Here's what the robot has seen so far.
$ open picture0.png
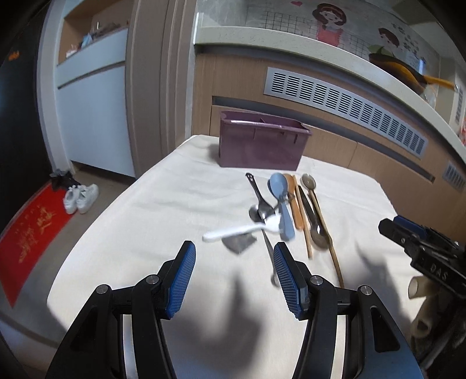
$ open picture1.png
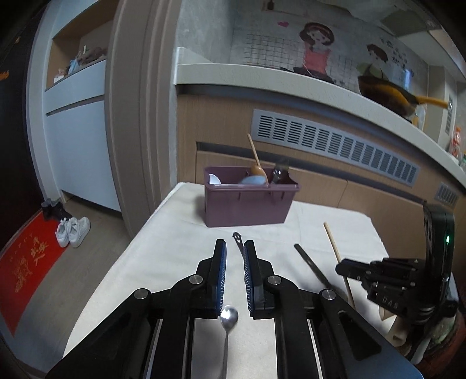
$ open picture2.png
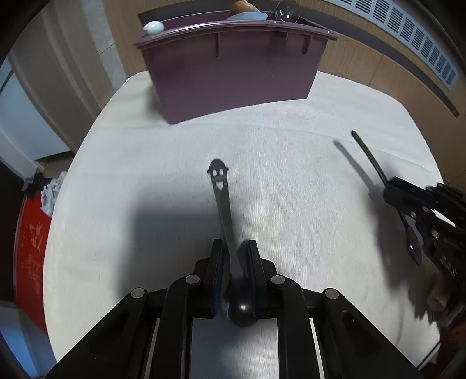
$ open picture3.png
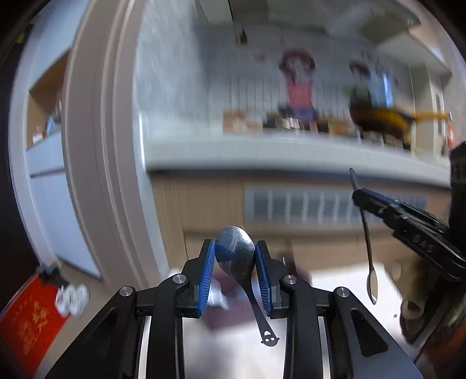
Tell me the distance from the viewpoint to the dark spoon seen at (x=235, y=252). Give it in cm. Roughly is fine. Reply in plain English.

Looks like 11 cm.

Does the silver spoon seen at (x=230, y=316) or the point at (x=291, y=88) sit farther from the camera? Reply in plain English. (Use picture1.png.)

That's the point at (x=291, y=88).

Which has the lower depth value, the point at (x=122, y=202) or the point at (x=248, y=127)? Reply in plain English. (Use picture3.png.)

The point at (x=122, y=202) is closest.

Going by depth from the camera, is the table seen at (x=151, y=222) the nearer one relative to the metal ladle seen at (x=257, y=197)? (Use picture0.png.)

Yes.

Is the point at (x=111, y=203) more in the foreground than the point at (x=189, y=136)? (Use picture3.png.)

Yes.

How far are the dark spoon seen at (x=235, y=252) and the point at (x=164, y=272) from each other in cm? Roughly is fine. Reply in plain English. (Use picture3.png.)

I'd say 36 cm.

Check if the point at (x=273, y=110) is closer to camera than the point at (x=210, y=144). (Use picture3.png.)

No.

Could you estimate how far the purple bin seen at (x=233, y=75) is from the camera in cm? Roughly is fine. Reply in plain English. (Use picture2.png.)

The depth is 13 cm.

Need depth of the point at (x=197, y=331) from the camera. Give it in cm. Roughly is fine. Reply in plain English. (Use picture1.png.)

18 cm, roughly.

